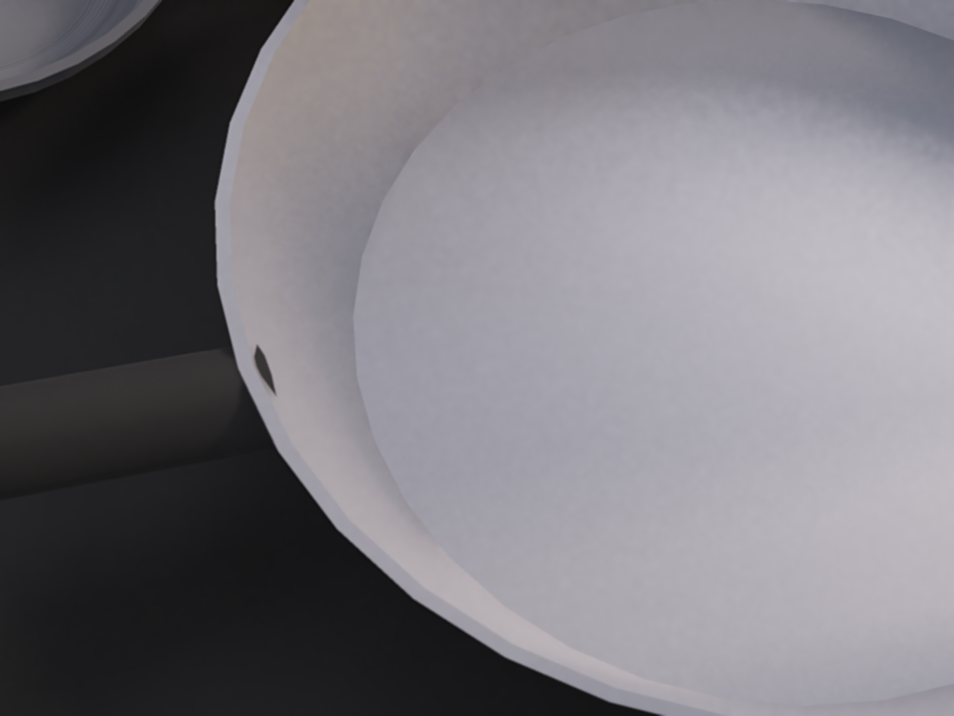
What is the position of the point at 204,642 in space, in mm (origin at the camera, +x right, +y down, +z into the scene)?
(-56, 58, 532)

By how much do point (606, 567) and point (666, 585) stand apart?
1.3 cm

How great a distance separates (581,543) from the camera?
540 millimetres

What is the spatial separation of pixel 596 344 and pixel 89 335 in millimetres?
111

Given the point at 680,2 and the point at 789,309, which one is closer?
the point at 789,309

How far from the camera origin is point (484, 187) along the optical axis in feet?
1.94

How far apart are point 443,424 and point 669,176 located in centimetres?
8.4

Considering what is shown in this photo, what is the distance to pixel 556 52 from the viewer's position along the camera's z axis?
61.4 centimetres

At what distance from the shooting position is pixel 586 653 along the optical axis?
526mm

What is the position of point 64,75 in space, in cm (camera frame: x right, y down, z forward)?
(-9.3, -6.3, 58.5)

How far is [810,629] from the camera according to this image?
0.53 m

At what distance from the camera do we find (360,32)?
0.58 meters

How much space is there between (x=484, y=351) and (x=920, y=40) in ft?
0.45

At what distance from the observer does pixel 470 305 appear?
574 mm

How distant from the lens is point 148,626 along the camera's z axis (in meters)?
0.53

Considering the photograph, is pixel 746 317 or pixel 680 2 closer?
pixel 746 317

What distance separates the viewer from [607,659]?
0.53 m

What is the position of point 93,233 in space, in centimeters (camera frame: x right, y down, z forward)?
(-8.6, -2.8, 58.9)

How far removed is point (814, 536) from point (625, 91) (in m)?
0.12

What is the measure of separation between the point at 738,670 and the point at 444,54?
164 mm
